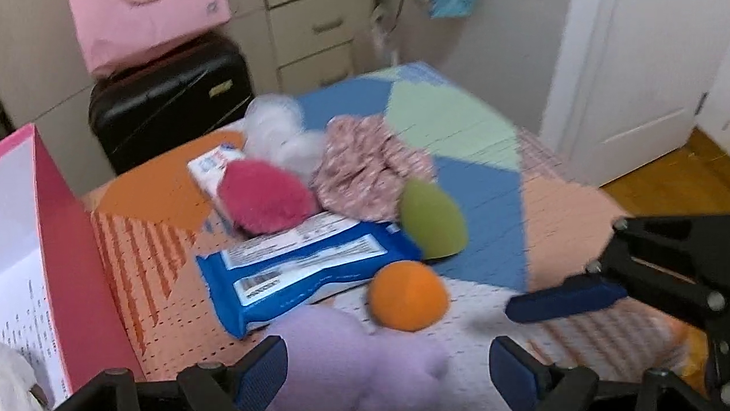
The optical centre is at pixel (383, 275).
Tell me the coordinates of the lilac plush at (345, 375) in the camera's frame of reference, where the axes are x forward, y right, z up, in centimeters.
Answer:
(20.4, -1.9, -6.5)
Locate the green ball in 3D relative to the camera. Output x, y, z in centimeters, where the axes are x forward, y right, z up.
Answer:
(27.0, 3.0, 1.7)
